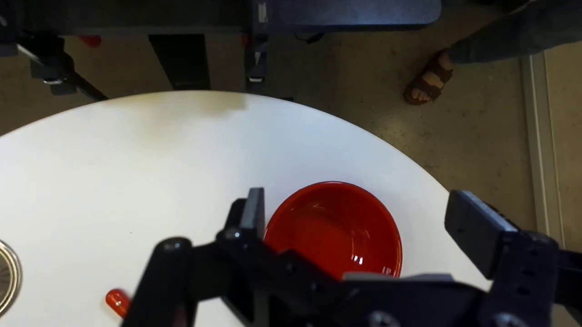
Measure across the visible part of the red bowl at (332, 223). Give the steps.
True size ≈ 14.8 cm
Edge pixels: (282, 203), (401, 257)
Size in pixels = √((401 − 282)² + (257 − 203)²) = 131 px
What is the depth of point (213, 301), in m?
0.393
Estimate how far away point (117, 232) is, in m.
0.385
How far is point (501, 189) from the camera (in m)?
1.358
